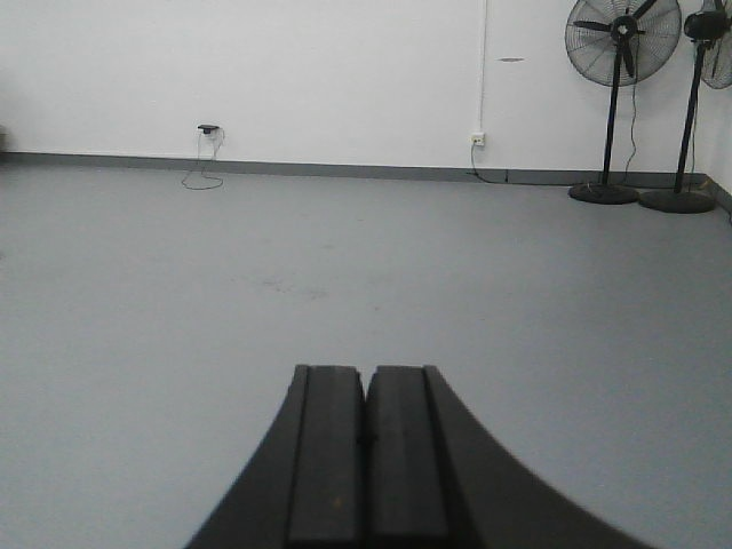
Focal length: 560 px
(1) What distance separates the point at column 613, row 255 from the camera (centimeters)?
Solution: 257.1 cm
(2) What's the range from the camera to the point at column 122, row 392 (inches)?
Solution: 66.5 in
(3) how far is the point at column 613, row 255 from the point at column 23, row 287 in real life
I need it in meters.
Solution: 2.603 m
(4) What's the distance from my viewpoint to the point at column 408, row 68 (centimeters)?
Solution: 380.2 cm
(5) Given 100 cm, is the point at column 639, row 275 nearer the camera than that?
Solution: Nope
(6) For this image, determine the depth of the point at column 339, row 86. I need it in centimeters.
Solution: 397.0 cm
